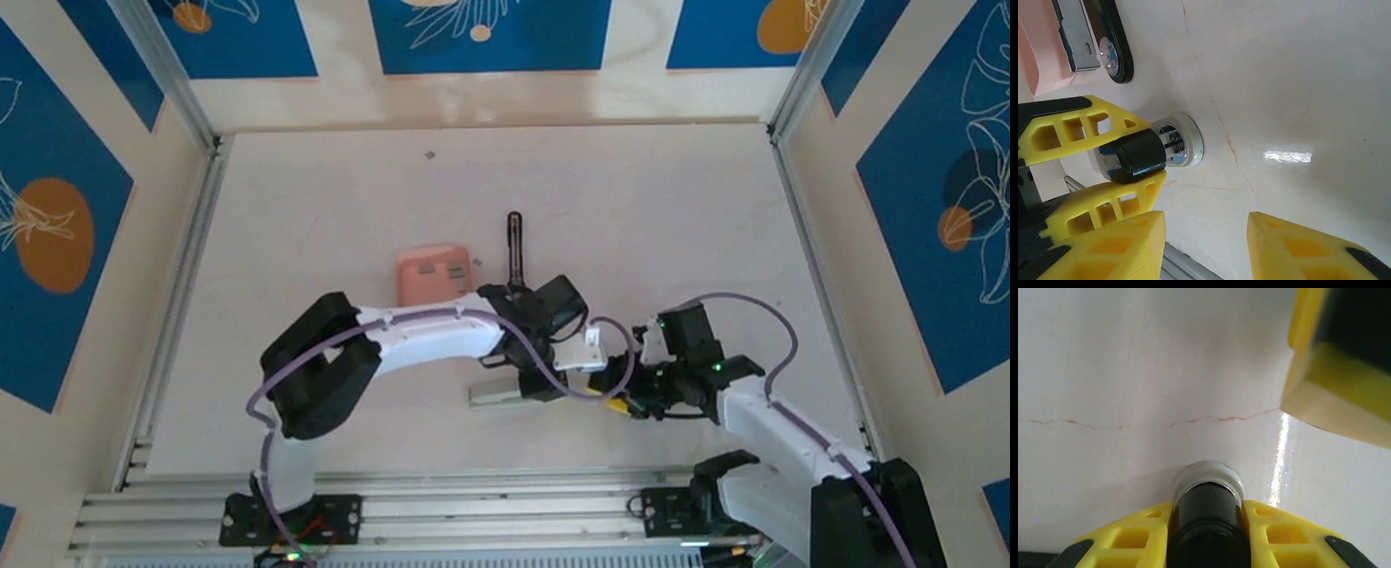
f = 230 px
Question: Is the pink box located at (1039, 52) less than 0.1 m away from the gripper tips or not? Write 1 for yes and 0 for no.
Answer: 0

